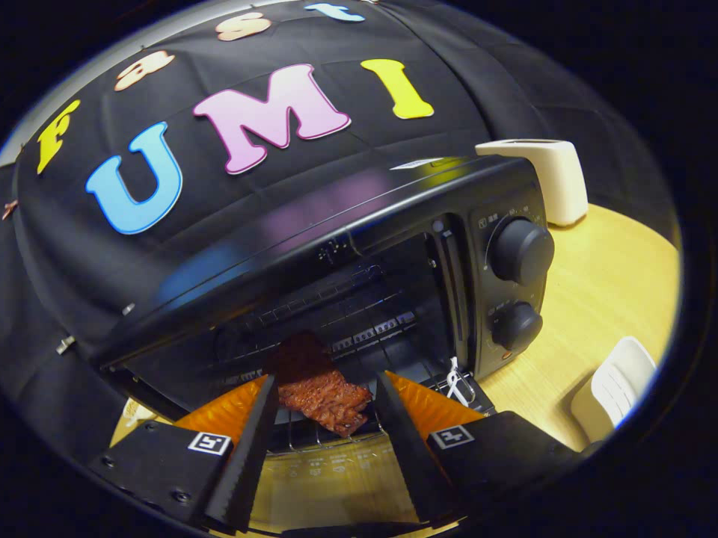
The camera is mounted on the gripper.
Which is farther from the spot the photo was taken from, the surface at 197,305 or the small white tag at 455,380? small white tag at 455,380
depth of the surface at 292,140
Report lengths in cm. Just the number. 51.9
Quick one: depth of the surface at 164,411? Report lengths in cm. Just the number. 11.4
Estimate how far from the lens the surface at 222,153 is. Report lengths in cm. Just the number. 47.7
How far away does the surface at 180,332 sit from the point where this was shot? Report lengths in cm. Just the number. 8.7
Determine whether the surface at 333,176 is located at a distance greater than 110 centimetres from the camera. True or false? false
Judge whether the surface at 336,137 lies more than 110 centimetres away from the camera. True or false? false
